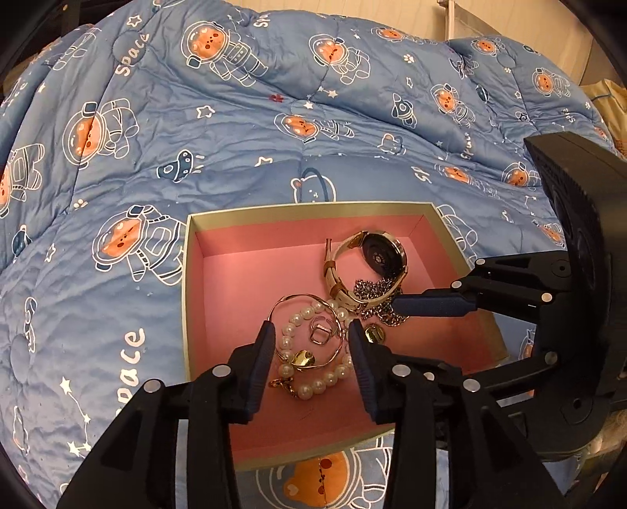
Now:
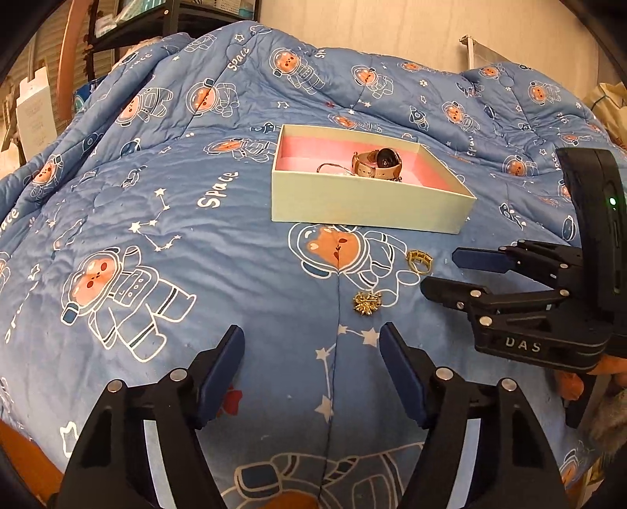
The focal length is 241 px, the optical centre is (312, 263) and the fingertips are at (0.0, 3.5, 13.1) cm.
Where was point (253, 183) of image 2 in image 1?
[169, 363]
